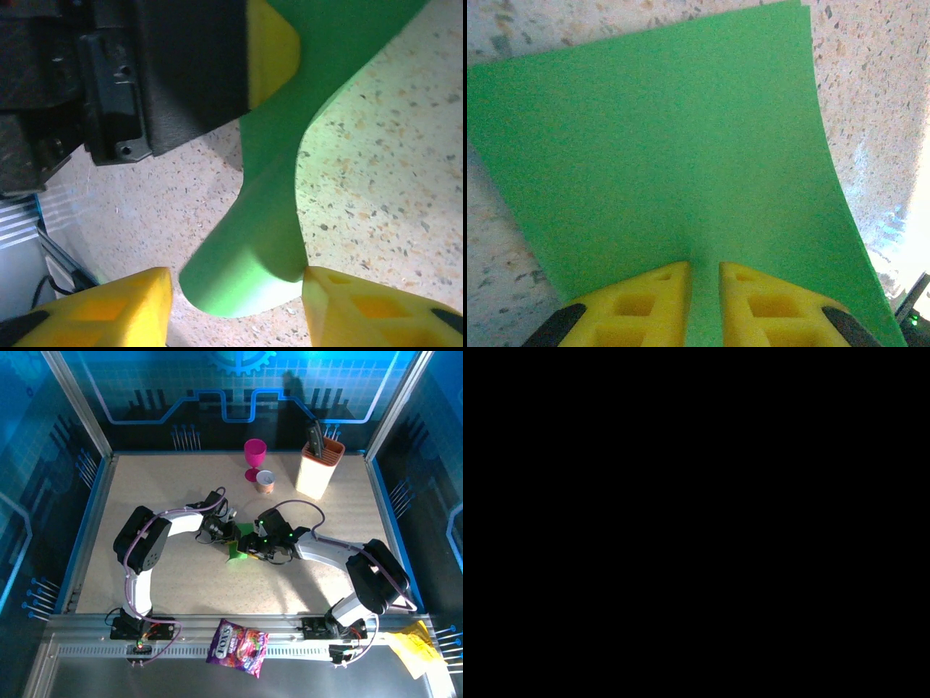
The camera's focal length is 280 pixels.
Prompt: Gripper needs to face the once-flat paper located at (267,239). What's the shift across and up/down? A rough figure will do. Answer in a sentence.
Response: Before approaching the once-flat paper located at (267,239), the arm must first move 12 mm right and 3 mm up.

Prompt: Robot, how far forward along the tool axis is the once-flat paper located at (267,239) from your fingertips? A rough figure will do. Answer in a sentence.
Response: The gripper's remaining advance to be level with the once-flat paper located at (267,239) is 19 mm.

